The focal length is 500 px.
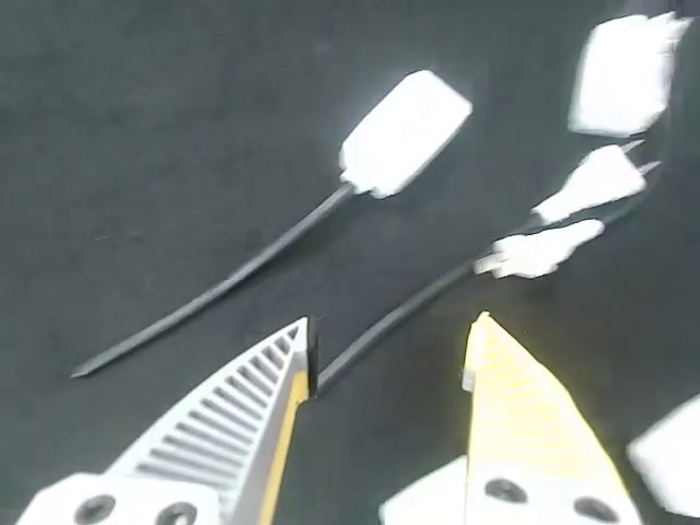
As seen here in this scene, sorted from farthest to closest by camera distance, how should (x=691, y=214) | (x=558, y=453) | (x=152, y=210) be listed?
(x=691, y=214), (x=152, y=210), (x=558, y=453)

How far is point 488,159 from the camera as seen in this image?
23.1 centimetres

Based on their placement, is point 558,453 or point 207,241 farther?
point 207,241

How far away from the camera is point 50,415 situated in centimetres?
18.6

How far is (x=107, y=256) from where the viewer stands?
0.203m

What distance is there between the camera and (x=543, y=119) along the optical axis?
0.783 feet

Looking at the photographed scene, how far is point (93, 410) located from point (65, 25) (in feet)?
0.563

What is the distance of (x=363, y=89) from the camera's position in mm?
234

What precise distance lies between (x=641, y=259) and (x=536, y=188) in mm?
56

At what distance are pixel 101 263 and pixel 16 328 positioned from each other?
39mm

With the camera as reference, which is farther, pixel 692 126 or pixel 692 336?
pixel 692 126

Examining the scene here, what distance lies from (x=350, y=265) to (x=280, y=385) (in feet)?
0.374

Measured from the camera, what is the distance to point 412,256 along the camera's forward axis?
215 millimetres

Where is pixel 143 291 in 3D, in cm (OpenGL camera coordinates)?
(-7.8, -1.4, -20.1)

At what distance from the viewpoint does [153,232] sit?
0.207 metres

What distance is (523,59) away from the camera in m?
0.246

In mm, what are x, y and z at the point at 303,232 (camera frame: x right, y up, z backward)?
(-14, 10, -211)
